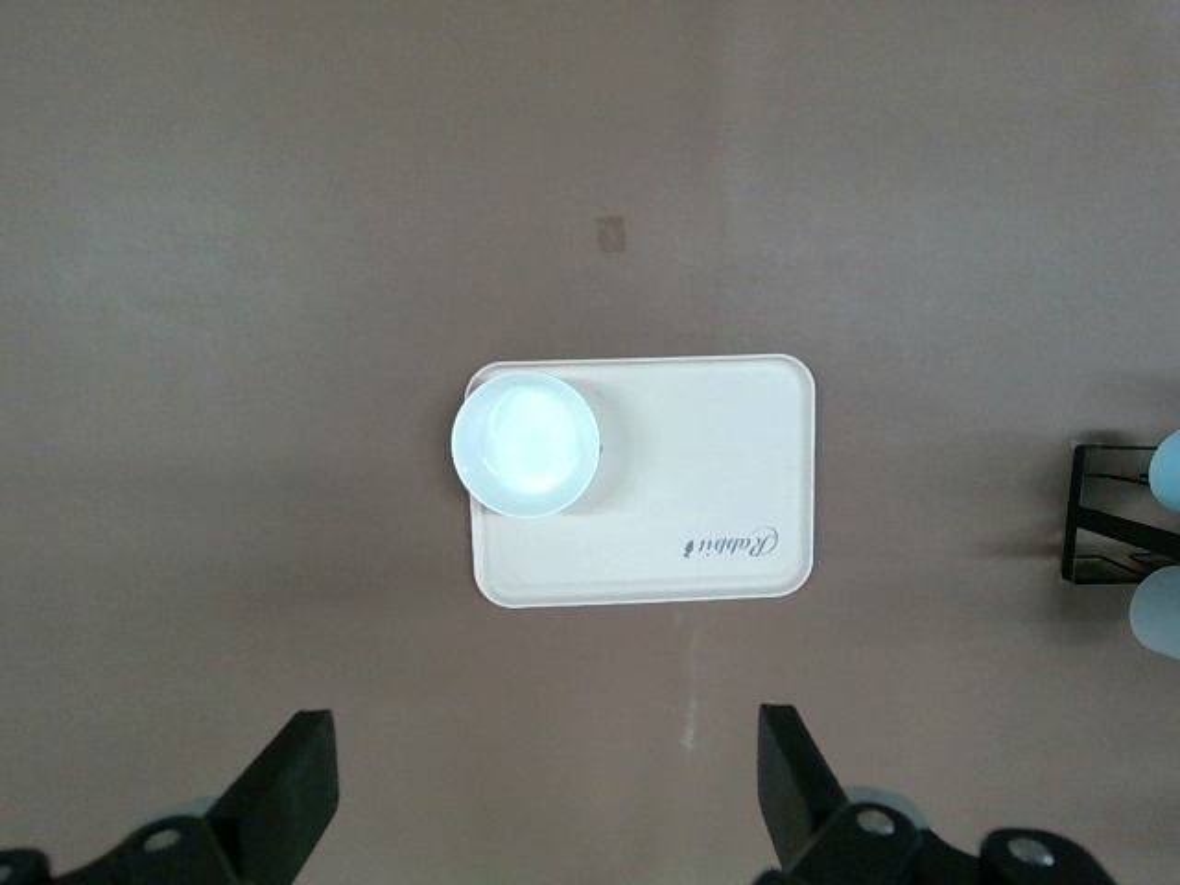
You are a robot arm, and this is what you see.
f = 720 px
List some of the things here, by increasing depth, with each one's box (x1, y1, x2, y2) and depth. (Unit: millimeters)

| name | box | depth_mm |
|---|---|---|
| black metal rack | [1062, 444, 1180, 584] | 609 |
| light blue bowl | [452, 371, 599, 518] | 612 |
| white rectangular tray | [466, 354, 815, 607] | 642 |

